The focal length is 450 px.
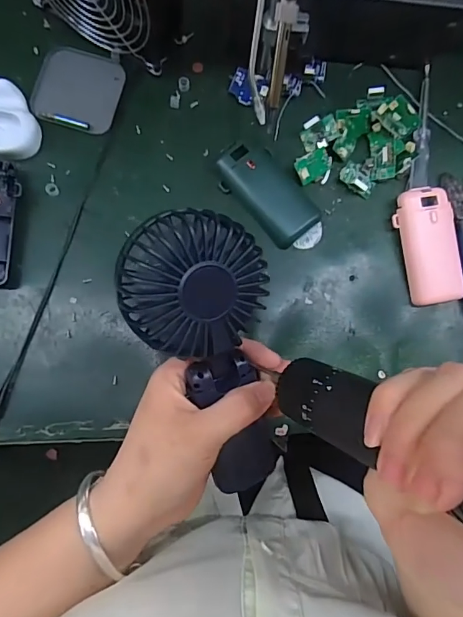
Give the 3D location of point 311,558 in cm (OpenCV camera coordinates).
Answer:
(5.3, 16.5, 29.4)

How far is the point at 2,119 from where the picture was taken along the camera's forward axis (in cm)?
34.4

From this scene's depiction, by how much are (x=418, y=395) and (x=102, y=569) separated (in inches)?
8.30

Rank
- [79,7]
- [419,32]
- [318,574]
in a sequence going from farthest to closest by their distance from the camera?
[419,32], [79,7], [318,574]

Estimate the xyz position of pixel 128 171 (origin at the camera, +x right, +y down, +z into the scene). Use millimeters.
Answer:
(-83, -111, 361)

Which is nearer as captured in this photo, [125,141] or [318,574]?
[318,574]

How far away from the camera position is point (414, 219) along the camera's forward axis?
0.36m

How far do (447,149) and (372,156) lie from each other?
0.226 ft

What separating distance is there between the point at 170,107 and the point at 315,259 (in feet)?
0.57

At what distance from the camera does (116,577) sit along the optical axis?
0.26 m

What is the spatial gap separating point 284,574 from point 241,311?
0.518 feet

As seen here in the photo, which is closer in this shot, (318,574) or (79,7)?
(318,574)

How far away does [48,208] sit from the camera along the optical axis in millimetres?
350

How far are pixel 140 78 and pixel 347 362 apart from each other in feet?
0.95

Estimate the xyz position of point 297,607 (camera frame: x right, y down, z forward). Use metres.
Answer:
(0.035, 0.160, 0.238)

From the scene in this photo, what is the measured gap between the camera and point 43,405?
1.085ft

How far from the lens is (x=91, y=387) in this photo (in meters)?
0.34

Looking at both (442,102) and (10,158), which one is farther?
(442,102)

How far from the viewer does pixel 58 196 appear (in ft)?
1.16

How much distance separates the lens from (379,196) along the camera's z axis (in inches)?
14.75

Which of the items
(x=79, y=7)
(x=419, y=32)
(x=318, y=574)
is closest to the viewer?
(x=318, y=574)

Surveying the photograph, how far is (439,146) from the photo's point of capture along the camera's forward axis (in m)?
0.38

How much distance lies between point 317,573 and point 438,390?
189 mm
